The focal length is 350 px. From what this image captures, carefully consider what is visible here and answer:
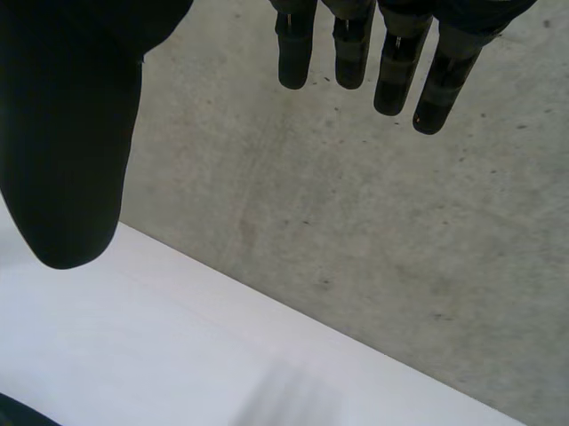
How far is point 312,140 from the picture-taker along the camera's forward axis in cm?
64.0

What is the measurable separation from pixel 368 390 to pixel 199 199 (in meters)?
0.468

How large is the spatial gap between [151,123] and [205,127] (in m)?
0.130

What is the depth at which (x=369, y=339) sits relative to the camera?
0.643m

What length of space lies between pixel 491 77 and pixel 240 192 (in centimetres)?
46.8

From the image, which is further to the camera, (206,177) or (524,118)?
(206,177)

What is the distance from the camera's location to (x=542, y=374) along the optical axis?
564 mm

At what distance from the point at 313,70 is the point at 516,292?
1.661 feet

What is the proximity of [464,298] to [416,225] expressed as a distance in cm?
14.6

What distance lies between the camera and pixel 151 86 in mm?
730

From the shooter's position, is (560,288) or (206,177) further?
(206,177)

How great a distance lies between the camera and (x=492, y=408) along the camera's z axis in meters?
0.591

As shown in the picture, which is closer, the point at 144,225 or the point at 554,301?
the point at 554,301

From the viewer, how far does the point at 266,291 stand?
69.6 cm

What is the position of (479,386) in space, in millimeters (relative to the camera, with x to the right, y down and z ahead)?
(340, 303, 594)

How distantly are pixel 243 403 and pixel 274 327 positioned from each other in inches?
6.17

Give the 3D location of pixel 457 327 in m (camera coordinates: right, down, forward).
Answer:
(0.301, 0.201, 0.595)

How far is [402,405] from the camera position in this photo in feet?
1.800

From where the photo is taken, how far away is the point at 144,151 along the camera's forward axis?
0.752m

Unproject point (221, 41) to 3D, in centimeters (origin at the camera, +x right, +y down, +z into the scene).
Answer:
(-11.5, -32.7, 67.3)

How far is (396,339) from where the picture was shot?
2.062 feet
